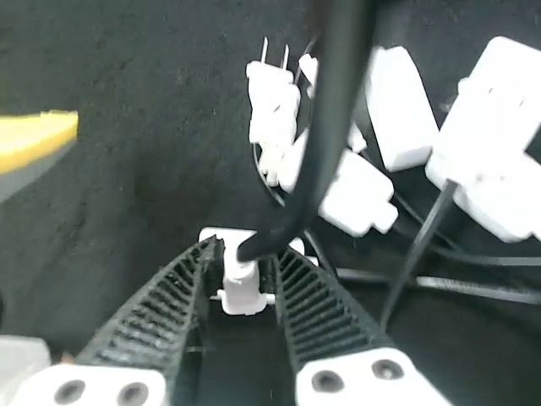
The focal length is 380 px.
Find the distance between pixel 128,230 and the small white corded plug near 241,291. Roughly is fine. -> 11 cm.
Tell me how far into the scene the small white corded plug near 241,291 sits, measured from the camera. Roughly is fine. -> 13 cm.
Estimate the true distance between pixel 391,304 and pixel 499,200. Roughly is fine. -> 6 cm.
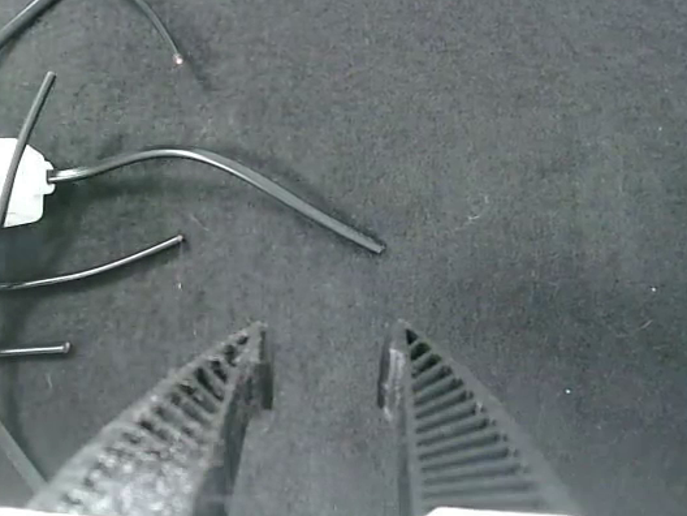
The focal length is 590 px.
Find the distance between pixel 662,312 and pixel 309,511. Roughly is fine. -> 13 cm.
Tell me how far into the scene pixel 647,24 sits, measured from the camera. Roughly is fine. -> 21 cm.
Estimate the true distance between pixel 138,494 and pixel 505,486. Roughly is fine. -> 6 cm.
